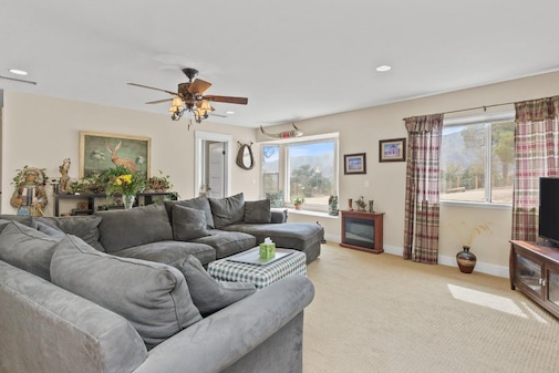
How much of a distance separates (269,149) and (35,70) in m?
4.66

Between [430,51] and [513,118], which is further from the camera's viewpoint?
[513,118]

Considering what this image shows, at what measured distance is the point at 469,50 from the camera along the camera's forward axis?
2899 millimetres

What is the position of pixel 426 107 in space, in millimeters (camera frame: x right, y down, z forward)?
(2217, -1188, 4516)

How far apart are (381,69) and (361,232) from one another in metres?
2.88

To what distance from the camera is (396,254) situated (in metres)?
4.91

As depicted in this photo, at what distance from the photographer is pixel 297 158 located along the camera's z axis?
6861 mm

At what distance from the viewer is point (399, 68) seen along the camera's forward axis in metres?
3.36

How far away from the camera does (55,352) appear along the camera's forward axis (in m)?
1.03

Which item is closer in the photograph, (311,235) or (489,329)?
(489,329)

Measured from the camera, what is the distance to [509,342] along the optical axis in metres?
2.35

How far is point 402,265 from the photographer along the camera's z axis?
4390 millimetres

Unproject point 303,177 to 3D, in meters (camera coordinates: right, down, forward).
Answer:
(0.55, -0.21, 6.75)

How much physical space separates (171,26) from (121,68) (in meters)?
1.28

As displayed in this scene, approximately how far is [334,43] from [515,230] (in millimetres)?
3113

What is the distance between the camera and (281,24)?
95.7 inches

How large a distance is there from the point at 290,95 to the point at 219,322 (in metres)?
3.84

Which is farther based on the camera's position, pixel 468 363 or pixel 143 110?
pixel 143 110

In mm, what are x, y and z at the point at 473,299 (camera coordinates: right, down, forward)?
(2024, 1175, 3165)

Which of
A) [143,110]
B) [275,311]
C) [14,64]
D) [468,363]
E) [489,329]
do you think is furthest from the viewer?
[143,110]

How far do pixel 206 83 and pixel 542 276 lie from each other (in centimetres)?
377

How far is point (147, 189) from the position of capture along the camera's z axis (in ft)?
17.8

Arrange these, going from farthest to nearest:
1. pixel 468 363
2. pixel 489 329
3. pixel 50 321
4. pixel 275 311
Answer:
pixel 489 329 → pixel 468 363 → pixel 275 311 → pixel 50 321
